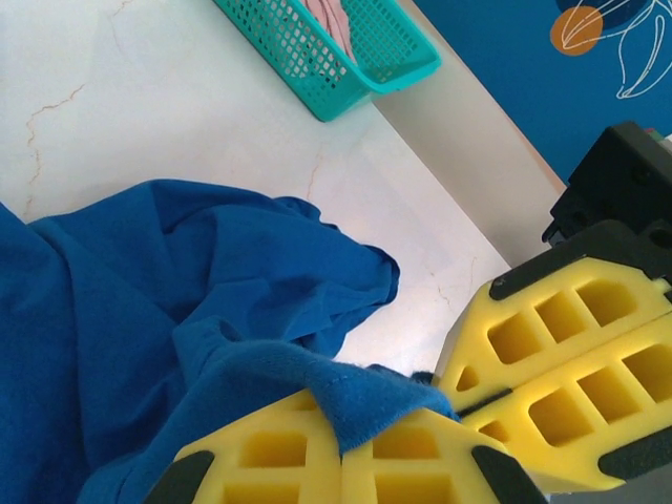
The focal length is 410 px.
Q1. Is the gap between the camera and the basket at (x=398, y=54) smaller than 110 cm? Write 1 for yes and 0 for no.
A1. 1

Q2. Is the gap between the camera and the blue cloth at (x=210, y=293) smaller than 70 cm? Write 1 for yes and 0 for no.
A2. 1

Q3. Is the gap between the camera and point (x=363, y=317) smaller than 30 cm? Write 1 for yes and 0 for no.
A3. 0

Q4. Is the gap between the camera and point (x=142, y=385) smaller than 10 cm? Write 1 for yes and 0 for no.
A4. 0

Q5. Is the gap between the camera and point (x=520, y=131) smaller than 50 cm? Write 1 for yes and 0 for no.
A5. 0

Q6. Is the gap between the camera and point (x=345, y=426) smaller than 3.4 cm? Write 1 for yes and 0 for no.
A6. 0

